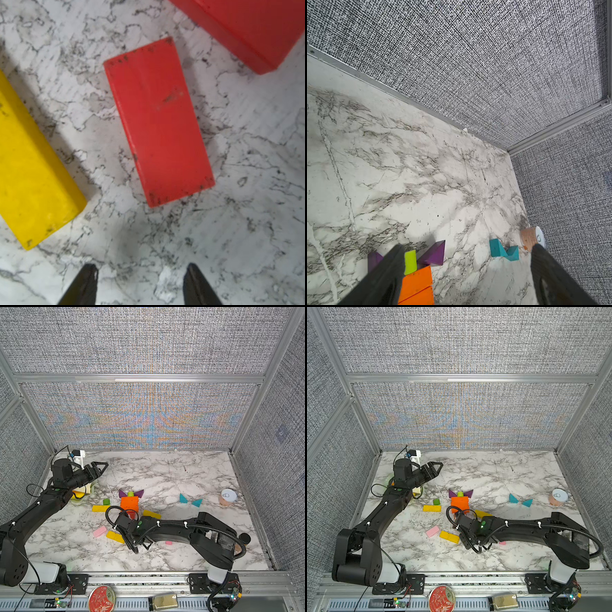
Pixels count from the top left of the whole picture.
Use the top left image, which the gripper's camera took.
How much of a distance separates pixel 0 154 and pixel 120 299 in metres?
0.087

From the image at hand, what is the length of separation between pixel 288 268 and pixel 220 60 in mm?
102

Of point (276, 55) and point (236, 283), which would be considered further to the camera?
point (236, 283)

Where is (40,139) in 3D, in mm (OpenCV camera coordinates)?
(-51, -6, 102)

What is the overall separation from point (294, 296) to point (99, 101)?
0.440 feet

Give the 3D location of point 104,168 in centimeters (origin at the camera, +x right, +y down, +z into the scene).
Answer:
(-2.4, 0.7, 11.2)

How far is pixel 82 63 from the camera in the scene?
0.106 meters

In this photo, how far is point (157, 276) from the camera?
119 mm

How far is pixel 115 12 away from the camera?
10.4cm

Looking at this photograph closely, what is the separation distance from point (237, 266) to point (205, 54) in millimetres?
98

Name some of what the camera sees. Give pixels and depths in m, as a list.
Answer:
- table (284,198): 0.117 m

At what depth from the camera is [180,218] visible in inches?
4.58

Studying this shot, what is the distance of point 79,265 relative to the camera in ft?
0.382

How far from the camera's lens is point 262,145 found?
114mm

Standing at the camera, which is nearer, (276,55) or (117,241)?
(276,55)

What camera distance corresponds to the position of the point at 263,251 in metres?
0.120

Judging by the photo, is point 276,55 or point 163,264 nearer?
point 276,55

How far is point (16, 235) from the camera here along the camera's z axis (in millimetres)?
97
